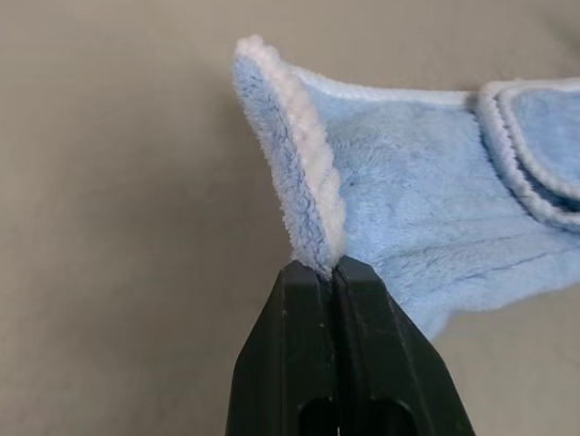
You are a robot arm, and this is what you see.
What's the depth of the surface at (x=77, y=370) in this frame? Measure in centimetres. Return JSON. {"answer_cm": 12.9}
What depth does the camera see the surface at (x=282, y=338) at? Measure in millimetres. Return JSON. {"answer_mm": 67}
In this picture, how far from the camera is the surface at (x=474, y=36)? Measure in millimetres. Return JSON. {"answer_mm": 281}
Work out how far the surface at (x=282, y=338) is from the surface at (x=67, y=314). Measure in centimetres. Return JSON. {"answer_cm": 9.8}
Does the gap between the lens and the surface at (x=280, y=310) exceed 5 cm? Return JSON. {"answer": true}
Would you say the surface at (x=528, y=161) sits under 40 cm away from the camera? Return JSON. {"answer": true}
